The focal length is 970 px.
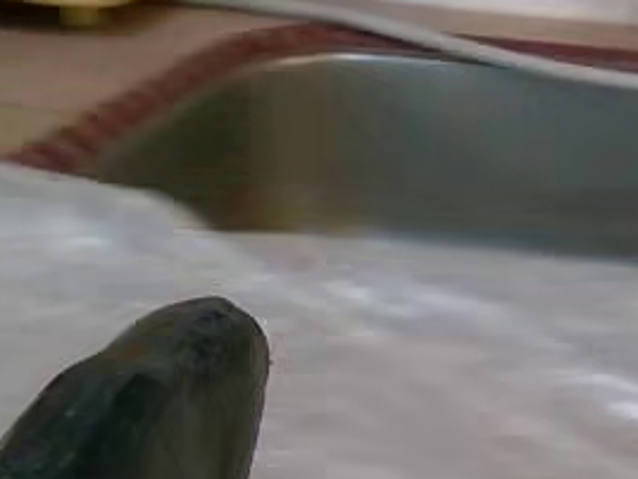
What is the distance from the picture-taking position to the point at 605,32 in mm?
598

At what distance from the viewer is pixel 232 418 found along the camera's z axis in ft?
0.31

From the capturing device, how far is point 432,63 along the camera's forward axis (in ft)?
1.89

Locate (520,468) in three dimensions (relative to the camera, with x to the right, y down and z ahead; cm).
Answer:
(3.7, 4.2, 17.1)

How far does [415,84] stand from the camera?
0.59 meters

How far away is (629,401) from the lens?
7.44 inches

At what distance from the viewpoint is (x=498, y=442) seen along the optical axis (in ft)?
0.59

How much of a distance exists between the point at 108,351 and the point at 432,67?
513 millimetres

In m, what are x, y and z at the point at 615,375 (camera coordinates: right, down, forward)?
(0.064, 0.029, 0.198)

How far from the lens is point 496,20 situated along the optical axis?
61.9 centimetres

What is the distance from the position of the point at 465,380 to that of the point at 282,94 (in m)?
0.41

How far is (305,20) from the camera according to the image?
24.25 inches

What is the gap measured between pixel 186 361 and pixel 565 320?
5.86 inches

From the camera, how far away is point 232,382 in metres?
0.10

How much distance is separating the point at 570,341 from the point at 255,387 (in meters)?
0.12

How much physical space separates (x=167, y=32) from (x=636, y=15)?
0.972ft

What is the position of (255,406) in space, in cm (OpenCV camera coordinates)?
(-0.7, 1.8, 10.3)
